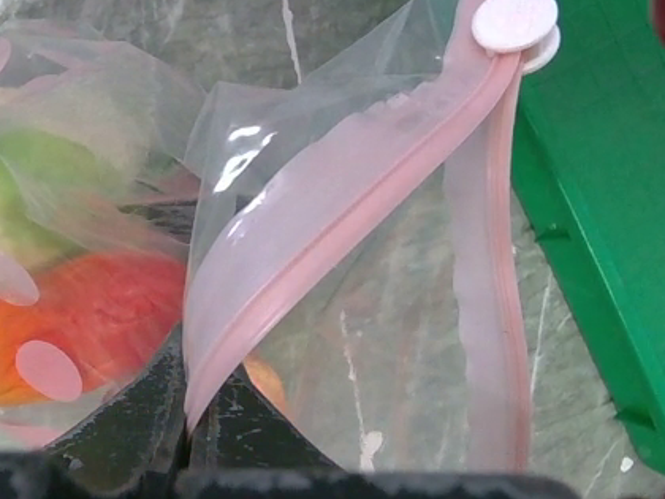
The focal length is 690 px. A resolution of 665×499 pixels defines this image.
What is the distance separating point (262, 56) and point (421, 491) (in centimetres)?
37.8

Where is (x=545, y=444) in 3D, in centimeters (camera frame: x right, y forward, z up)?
(13.1, 44.9, -12.2)

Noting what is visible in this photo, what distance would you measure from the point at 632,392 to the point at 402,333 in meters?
0.14

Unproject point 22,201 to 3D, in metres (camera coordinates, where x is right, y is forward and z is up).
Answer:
(-0.113, 0.236, 0.017)

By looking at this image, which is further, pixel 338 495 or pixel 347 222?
pixel 347 222

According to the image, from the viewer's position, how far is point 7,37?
33.7cm

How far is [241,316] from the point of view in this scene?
113mm

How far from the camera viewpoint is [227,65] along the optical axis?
15.04 inches

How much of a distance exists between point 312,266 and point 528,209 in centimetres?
34.2

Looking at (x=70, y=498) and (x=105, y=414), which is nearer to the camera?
(x=70, y=498)

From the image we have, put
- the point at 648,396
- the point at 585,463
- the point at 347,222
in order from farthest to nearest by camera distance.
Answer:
1. the point at 585,463
2. the point at 648,396
3. the point at 347,222

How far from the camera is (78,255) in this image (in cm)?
23.2

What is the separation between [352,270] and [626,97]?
0.700 feet

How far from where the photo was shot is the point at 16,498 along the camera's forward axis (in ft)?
0.10

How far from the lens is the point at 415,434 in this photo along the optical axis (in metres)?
0.42

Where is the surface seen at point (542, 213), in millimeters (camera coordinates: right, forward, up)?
(120, 421, 21)

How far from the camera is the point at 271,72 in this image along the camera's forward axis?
0.39 m

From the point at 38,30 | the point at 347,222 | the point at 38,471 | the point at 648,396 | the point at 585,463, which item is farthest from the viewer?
the point at 585,463

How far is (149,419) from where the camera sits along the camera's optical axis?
8.9 centimetres

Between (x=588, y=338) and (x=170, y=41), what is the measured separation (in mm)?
310

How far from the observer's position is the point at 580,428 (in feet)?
1.50

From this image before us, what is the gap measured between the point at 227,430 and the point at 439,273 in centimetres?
34.8

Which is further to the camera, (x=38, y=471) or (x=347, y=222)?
(x=347, y=222)
